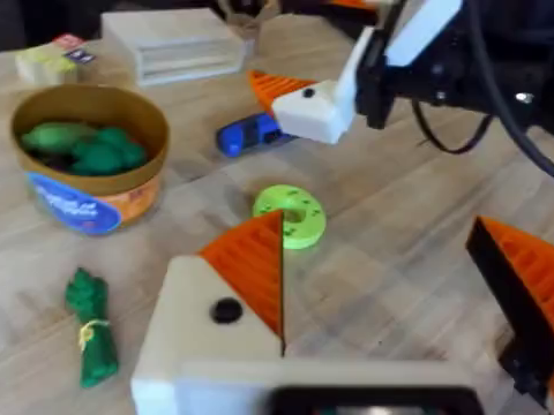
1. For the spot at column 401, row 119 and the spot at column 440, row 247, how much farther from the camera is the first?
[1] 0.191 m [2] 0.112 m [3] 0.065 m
1
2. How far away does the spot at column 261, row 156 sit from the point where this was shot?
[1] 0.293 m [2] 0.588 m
2
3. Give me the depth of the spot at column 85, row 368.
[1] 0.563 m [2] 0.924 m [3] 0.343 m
3
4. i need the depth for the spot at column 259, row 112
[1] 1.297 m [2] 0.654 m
2
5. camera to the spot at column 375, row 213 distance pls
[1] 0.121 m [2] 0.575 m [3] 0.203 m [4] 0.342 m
2
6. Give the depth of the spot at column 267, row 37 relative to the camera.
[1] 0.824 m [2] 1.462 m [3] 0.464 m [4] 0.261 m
1
